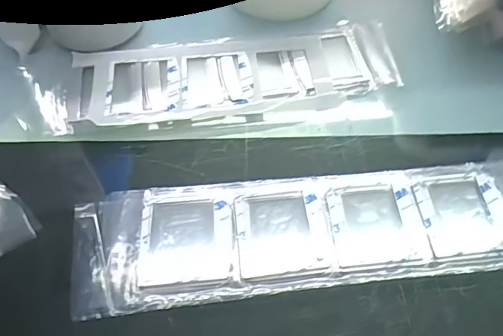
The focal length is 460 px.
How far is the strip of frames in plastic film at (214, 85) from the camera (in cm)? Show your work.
Endpoints: (34, 99), (395, 62)
Physical span ≈ 32.4 cm
Span in the image = √((395 − 34)² + (99 − 62)²) = 363 px
Depth = focal length × physical span / span in the image = 460 × 32.4 / 363 = 41.1 cm
